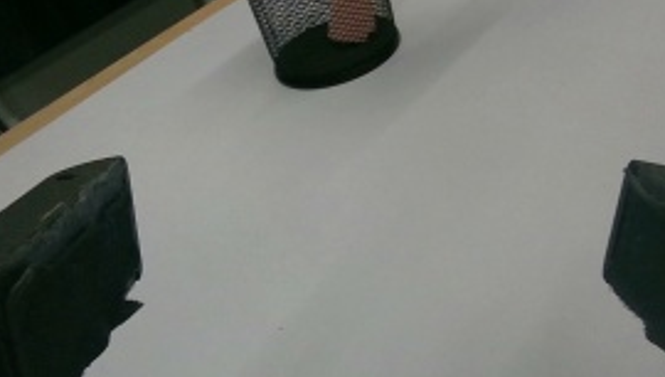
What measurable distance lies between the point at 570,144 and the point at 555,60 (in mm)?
71

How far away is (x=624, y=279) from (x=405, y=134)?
18.3cm

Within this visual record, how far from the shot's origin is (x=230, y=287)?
0.720ft

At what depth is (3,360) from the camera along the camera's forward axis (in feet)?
0.219

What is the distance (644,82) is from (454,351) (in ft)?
0.531

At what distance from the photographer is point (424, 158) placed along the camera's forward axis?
0.246 meters

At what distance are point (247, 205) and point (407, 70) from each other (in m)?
0.126

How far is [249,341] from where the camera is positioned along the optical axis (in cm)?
19.5

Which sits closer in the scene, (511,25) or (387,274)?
(387,274)

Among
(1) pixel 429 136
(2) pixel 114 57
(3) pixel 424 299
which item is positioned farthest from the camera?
(2) pixel 114 57

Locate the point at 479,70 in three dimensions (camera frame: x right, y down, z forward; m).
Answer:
(0.080, -0.064, 0.291)

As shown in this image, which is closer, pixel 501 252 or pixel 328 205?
pixel 501 252

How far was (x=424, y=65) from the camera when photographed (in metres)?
0.311

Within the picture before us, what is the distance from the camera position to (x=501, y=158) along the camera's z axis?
231 mm

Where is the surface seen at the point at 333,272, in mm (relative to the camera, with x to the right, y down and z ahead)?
(1, 33, 209)

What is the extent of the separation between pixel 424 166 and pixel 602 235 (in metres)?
0.082

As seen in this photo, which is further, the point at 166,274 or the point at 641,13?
the point at 641,13

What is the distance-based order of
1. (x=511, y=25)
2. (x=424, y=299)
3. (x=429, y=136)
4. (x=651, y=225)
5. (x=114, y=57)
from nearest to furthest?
(x=651, y=225)
(x=424, y=299)
(x=429, y=136)
(x=511, y=25)
(x=114, y=57)

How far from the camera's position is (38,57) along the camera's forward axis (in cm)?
164.8

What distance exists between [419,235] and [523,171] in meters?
0.053

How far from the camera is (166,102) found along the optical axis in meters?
0.377

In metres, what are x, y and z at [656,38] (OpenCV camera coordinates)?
(0.162, -0.075, 0.266)

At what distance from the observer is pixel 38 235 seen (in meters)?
0.073
